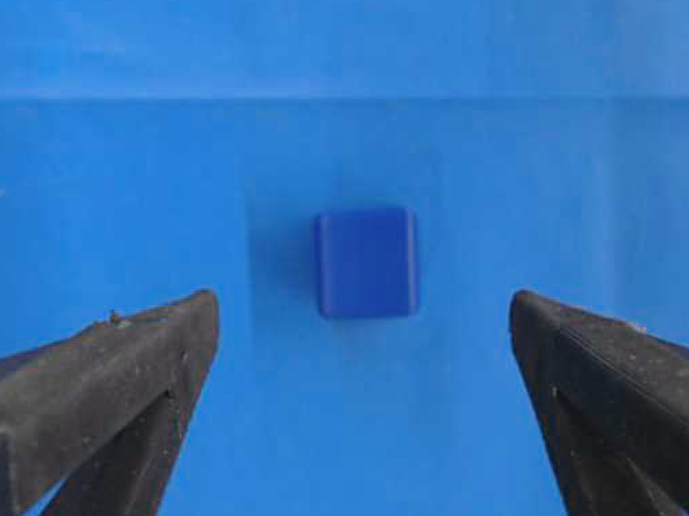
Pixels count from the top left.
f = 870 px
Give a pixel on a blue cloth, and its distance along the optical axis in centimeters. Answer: (366, 474), 37.3 centimetres
